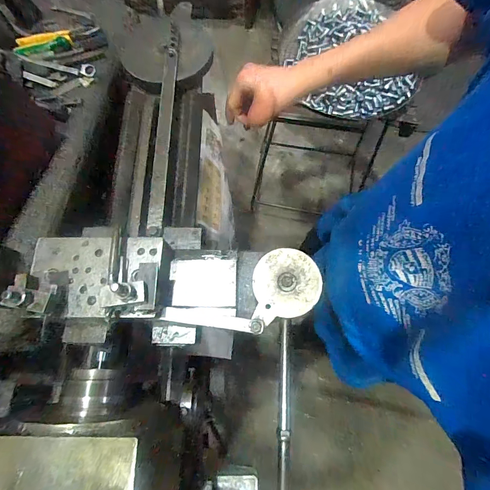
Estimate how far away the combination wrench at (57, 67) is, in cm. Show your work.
Edge pixels: (22, 60), (95, 69)
Actual size across the view ≈ 15.8 cm
Size in the image = √((95 − 22)² + (69 − 60)²) = 74 px
Focal length ≈ 310 px
Distance from the camera = focal length × actual size / size in the image = 310 × 15.8 / 74 = 66.2 cm
